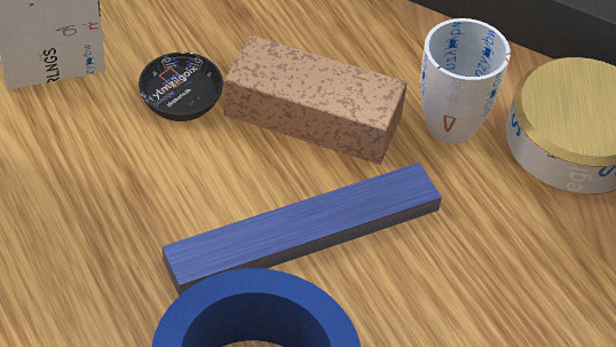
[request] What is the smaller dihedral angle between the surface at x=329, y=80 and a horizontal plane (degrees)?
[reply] roughly 0°
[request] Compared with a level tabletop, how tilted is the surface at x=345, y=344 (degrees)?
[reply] roughly 0°
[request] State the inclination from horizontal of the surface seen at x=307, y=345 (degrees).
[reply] roughly 90°
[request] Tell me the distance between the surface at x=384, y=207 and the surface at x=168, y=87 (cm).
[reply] roughly 16.2 centimeters
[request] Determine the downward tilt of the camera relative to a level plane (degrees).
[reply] roughly 52°
